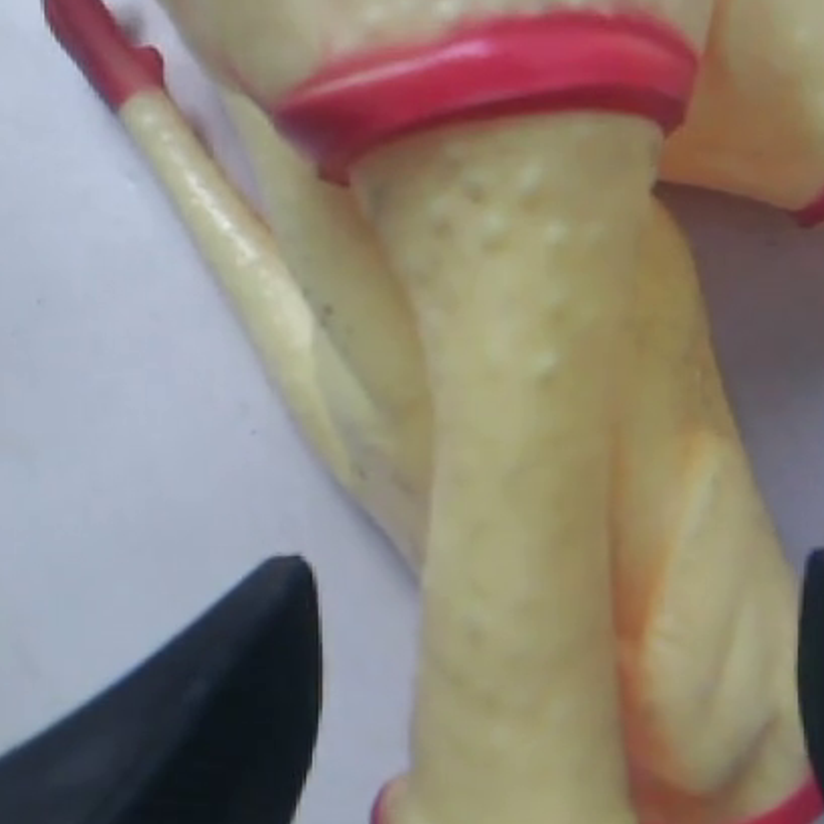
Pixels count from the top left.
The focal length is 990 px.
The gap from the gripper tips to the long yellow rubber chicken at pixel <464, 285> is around 4.2 cm.
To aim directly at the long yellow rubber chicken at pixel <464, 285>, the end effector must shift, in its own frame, up.
